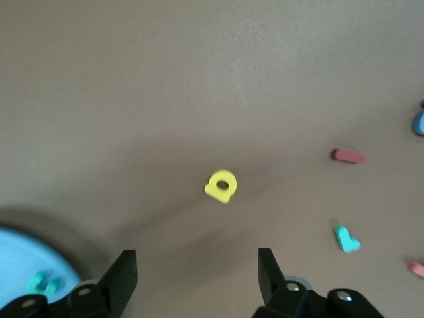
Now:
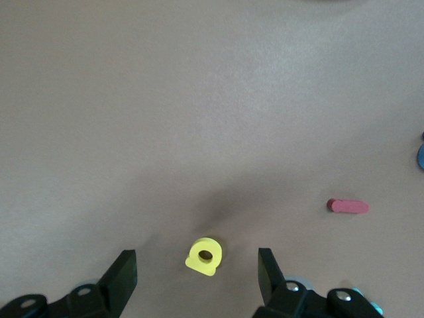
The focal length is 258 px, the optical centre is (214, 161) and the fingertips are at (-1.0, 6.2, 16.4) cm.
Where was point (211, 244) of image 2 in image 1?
[227, 175]
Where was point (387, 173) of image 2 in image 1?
[386, 132]
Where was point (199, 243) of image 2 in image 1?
[217, 173]
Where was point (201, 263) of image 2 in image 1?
[218, 191]
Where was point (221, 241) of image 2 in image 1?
[236, 174]
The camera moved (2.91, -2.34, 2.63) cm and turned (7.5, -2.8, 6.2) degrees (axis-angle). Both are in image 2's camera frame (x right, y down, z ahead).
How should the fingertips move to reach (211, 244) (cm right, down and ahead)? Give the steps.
Match in image 1: (227, 175)
Lens distortion: small
With the camera's turn undone = (227, 175) rotated by (-7.5, 2.8, -6.2) degrees = (243, 207)
Parallax in y = 207 - 244 = -37 px
Pixels from centre = 207 - 161 = 46 px
Depth = (focal length * move down - pixels from centre * move ahead) / parallax = (258 * (-2.34) - 46 * 2.63) / (-37) = (-603.72 - 120.98) / (-37) = -724.7 / (-37) = 19.6 cm
Right of the camera = (x - centre x) * depth / focal length = (211 - 214) * 19.6 / 258 = -0.2 cm
Down from the camera = (y - centre y) * depth / focal length = (244 - 161) * 19.6 / 258 = 6.3 cm
From the fingertips = (right, down, depth) - fingertips = (-0.2, 6.3, 19.6) - (-1.0, 6.2, 16.4) = (0.8, 0.1, 3.2) cm
If I closed now, would that point be between the fingertips? no
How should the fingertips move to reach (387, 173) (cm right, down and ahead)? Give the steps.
Match in image 1: (386, 132)
Lens distortion: small
With the camera's turn undone = (386, 132) rotated by (-7.5, 2.8, -6.2) degrees = (400, 146)
Parallax in y = 146 - 173 = -27 px
Pixels from centre = 146 - 161 = -15 px
Depth = (focal length * move down - pixels from centre * move ahead) / parallax = (258 * (-2.34) - (-15) * 2.63) / (-27) = (-603.72 - (-39.45)) / (-27) = -564.27 / (-27) = 20.9 cm
Right of the camera ~ 14.3 cm
Down from the camera ~ 1.0 cm
From the fingertips = (right, down, depth) - fingertips = (14.3, 1.0, 20.9) - (-1.0, 6.2, 16.4) = (15.3, -5.2, 4.5) cm
If I closed now, would that point be between the fingertips? no
